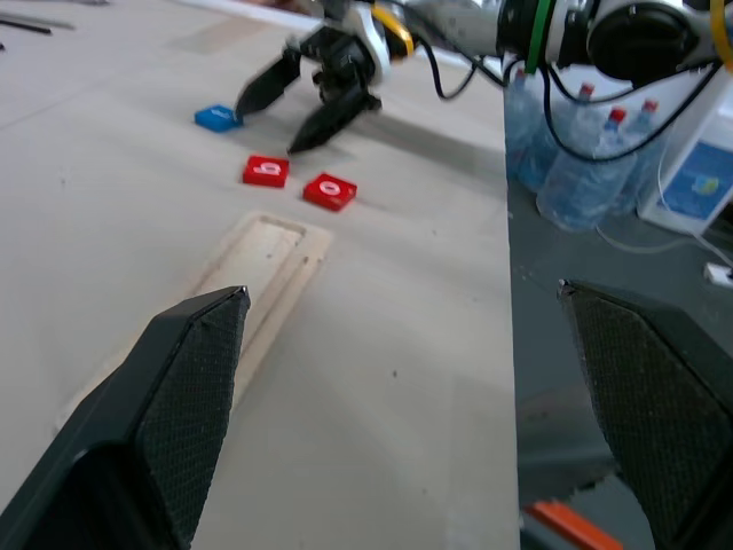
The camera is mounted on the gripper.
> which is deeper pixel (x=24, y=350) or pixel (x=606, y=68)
Pixel (x=606, y=68).
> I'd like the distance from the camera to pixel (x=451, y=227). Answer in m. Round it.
0.33 meters.
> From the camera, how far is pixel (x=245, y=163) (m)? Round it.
0.35 meters.
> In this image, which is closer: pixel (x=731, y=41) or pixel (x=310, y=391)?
Pixel (x=310, y=391).
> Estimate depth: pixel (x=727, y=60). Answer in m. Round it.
0.30 meters.
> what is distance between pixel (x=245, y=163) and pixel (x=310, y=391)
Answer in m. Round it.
0.21 meters.
